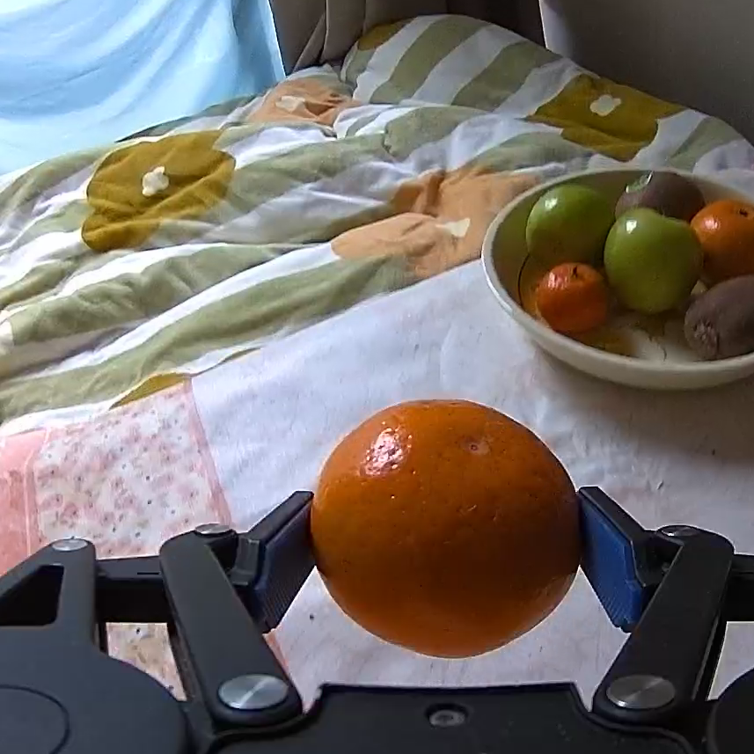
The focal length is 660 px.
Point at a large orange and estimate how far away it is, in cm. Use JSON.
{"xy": [445, 516], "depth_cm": 11.9}
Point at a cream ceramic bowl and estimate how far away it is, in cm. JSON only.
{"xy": [645, 365], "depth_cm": 29.0}
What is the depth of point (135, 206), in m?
0.876
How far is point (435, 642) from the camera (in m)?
0.123
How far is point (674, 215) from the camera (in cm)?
37.6
